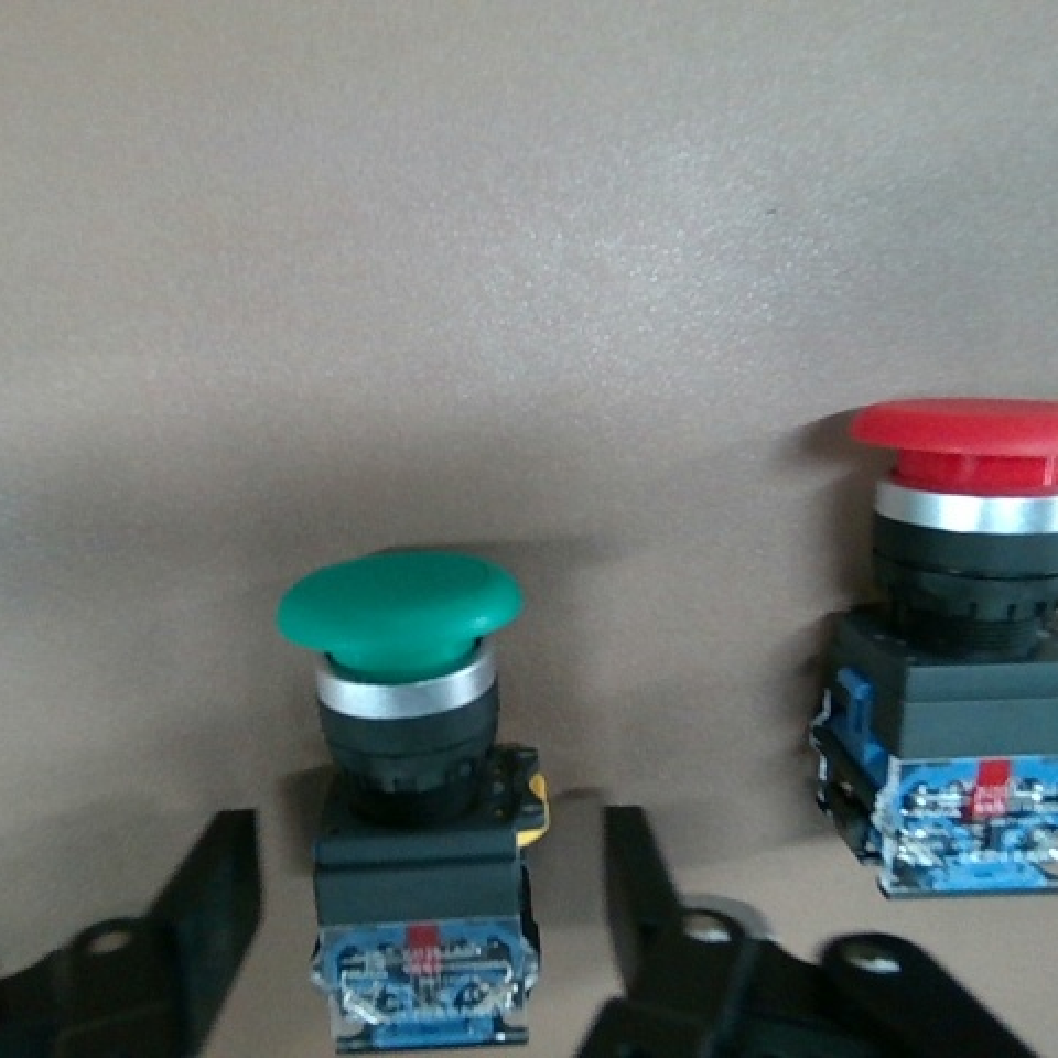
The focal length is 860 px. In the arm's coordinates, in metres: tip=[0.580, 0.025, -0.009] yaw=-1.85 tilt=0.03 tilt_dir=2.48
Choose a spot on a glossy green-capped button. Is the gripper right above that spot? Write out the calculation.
Glossy green-capped button: at (411, 772)
Where the gripper would land: (429, 842)
Error right in the image ≈ 0.000 m
Error up in the image ≈ 0.026 m
Image right, in the arm's axes = (cos(yaw), sin(yaw)) = (cos(-1.85), sin(-1.85)) = (-0.276, -0.961)
Image up, in the arm's axes = (-sin(yaw), cos(yaw)) = (0.961, -0.276)
Move = error right * image right + error up * image up = 0.000 * (-0.276, -0.961) + 0.026 * (0.961, -0.276) = (0.025, -0.007) m
New position = tip + move = (0.580, 0.025) + (0.025, -0.007) = (0.605, 0.018) m
Length of the move = sqrt(0.025^2 + (-0.007)^2) = 0.026 m
Lined up (within 0.02 m)? 0.026 >= 0.02, so no
